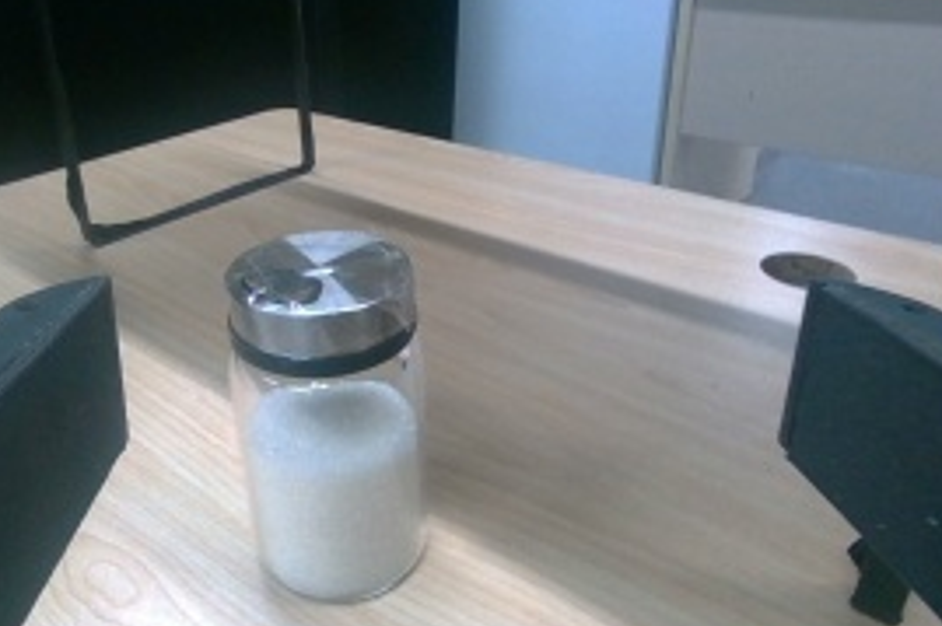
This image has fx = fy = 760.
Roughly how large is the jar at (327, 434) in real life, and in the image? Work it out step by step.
True size ~ 15.4 cm
Opposite edges: (320, 232), (334, 599)
Size in the image = sqrt((334 - 320)**2 + (599 - 232)**2) = 367 px
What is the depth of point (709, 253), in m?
0.641
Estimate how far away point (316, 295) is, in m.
0.283
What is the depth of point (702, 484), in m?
0.383
